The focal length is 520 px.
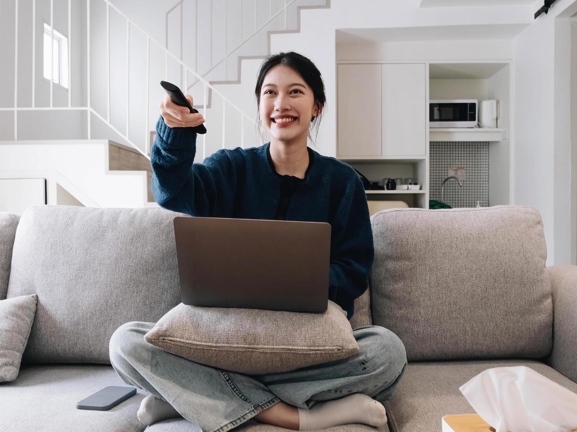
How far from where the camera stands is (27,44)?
4681 mm

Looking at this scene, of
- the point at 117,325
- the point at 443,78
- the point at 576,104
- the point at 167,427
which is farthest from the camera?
the point at 443,78

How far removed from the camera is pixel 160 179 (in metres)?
1.29

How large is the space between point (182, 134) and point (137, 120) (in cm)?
458

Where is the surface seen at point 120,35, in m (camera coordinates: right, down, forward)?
(-1.85, -1.98, 5.61)

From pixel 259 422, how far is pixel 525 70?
415cm

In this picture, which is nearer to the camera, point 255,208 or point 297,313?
point 297,313

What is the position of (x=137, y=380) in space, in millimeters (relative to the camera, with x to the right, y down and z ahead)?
(-331, 362, 1124)

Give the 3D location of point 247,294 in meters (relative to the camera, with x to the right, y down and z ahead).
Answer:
(-0.09, 0.17, 1.08)

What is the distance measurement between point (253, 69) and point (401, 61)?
131cm

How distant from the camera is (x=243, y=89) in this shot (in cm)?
418

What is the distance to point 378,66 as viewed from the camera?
4505 millimetres

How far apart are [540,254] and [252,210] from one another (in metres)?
0.83

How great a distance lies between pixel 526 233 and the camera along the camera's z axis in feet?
5.02

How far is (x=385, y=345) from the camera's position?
1.16m

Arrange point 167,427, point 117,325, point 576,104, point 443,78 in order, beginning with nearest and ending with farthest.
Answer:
point 167,427 < point 117,325 < point 576,104 < point 443,78

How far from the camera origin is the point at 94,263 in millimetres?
1423

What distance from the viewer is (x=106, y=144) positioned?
3176 mm

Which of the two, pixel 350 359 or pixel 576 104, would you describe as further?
pixel 576 104

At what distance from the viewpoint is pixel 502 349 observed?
4.81 ft

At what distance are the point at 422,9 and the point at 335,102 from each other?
0.97 metres

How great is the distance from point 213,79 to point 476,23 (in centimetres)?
259
